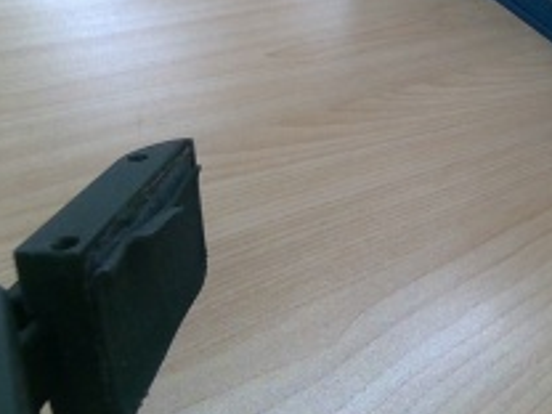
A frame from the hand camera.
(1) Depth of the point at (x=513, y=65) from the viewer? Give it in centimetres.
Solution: 33.2 cm
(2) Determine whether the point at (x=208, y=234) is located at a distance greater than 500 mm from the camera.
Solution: no
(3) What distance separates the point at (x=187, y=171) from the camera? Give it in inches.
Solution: 3.9 in
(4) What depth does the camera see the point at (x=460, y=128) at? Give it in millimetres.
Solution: 286 mm
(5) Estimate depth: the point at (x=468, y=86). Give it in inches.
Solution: 12.3 in
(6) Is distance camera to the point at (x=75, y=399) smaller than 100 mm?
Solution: yes
